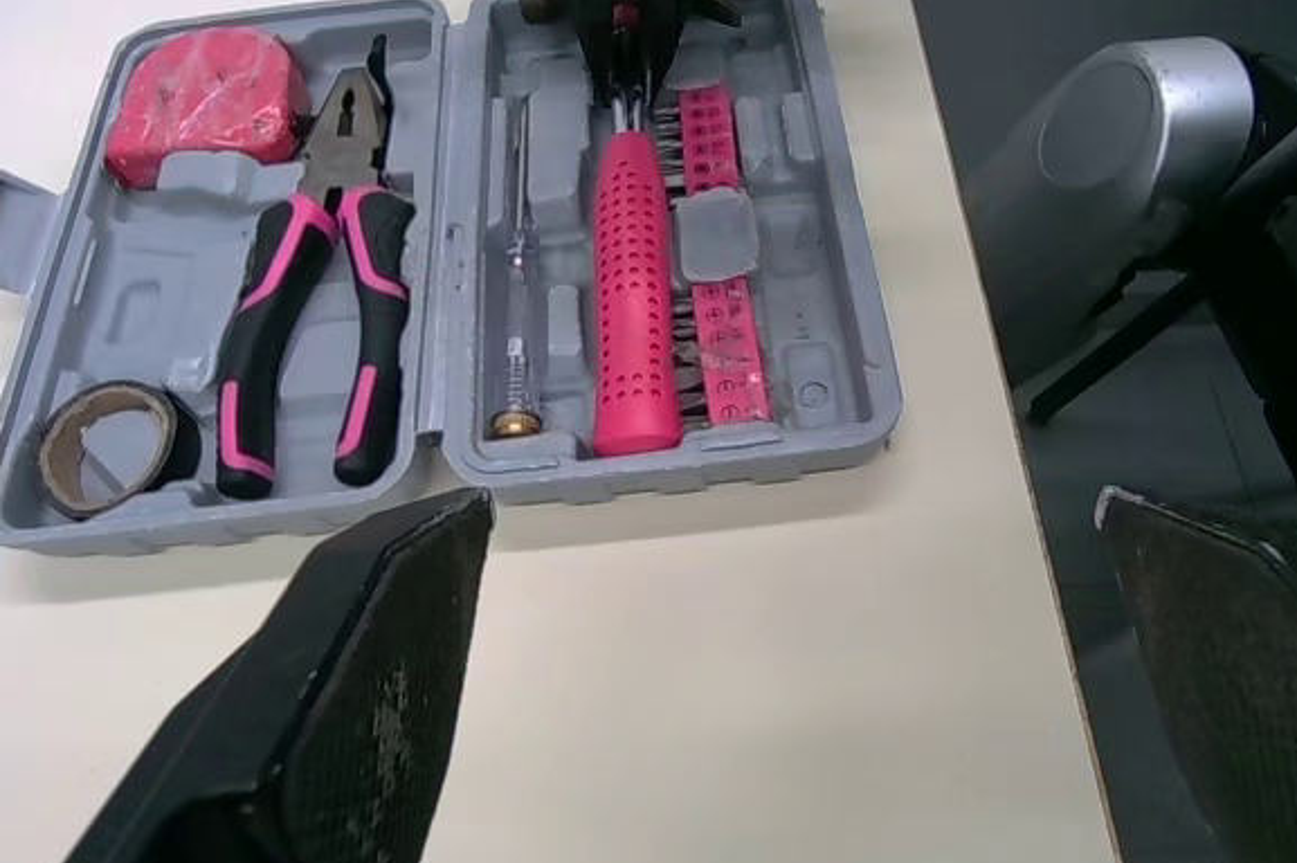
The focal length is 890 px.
Sorting the image centre and the tape roll near 118,396 by x ascending, which comes first, the object or the centre? Answer: the object
Which of the pliers near 342,198 or the tape roll near 118,396 would a wiper moving downward from the image's top border reach sooner? Answer: the pliers
Is the pliers near 342,198 the wrong answer to 'which is more to the right in this image, the pliers near 342,198 or the tape roll near 118,396?' Answer: no
